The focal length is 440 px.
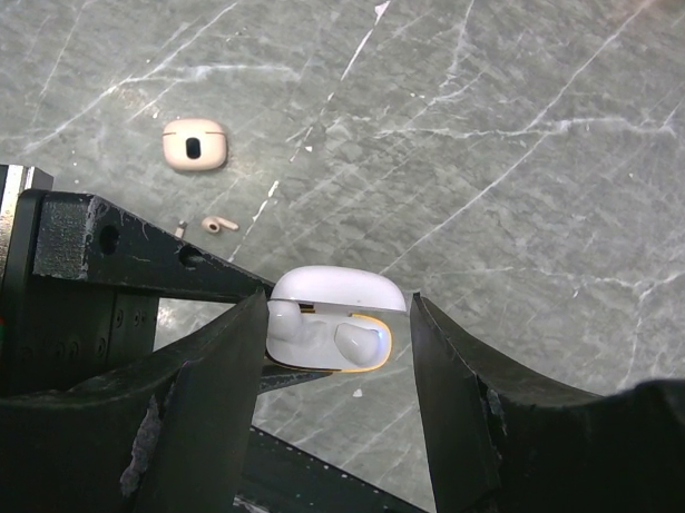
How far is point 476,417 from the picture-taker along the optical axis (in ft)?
0.22

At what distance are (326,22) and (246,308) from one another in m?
0.39

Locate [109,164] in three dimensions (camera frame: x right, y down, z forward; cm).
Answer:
(-20.8, -8.3, 39.3)

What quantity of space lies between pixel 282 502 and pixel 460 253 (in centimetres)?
30.0

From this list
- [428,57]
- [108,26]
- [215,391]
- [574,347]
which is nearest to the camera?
[215,391]

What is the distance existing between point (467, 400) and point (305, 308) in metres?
0.10

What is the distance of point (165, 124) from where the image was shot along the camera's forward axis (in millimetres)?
401

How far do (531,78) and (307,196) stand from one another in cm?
27.8

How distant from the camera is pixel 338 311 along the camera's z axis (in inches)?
6.91

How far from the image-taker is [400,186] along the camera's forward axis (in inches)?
17.36

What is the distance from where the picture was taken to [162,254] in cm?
13.3

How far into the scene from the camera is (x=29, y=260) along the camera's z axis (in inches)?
4.08

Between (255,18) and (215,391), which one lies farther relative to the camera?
(255,18)

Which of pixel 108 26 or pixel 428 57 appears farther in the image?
pixel 428 57

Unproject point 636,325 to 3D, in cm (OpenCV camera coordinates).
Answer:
(33.8, 7.9, 49.2)

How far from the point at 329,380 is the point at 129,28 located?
37.5 cm

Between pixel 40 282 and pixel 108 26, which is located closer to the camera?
pixel 40 282

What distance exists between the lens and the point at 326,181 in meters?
0.43

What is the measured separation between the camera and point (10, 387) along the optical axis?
10.1 centimetres

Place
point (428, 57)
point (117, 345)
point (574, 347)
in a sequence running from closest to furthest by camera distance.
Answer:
point (117, 345)
point (428, 57)
point (574, 347)

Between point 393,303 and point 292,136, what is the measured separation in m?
0.29

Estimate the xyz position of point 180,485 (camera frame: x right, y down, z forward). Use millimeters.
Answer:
(-29, 41, 79)

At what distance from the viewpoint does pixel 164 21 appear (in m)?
0.40
